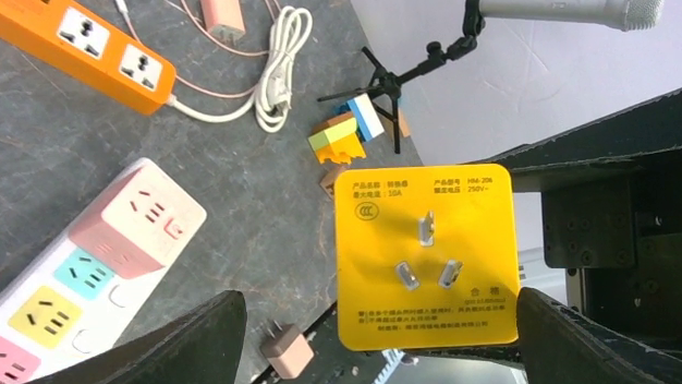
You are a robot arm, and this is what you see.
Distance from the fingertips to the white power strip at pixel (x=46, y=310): 30.0 cm.
